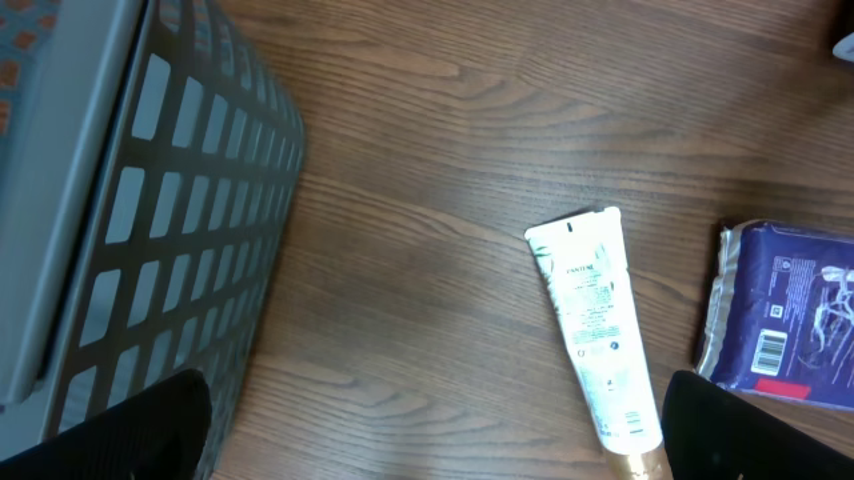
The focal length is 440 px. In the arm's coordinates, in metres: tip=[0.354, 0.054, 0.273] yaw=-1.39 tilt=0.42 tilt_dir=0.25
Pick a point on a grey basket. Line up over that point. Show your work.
Grey basket: pixel (175, 200)
Going straight down, the gripper lands at: (437, 267)
Gap right in the picture: about -0.102 m
Gap up in the picture: about 0.046 m
Picture right, in the arm's axes = (cos(yaw), sin(yaw)) = (cos(-1.39), sin(-1.39)) = (0.180, -0.984)
Picture up, in the arm's axes = (-sin(yaw), cos(yaw)) = (0.984, 0.180)
Move = gap right * picture right + gap up * picture up = -0.102 * (0.180, -0.984) + 0.046 * (0.984, 0.180) = (0.027, 0.109) m
Target = tip + move = (0.354, 0.054) + (0.027, 0.109) = (0.381, 0.163) m
Length of the move = sqrt(0.027^2 + 0.109^2) = 0.112 m
Lined up before moving (within 0.02 m)? 0.112 >= 0.02, so no
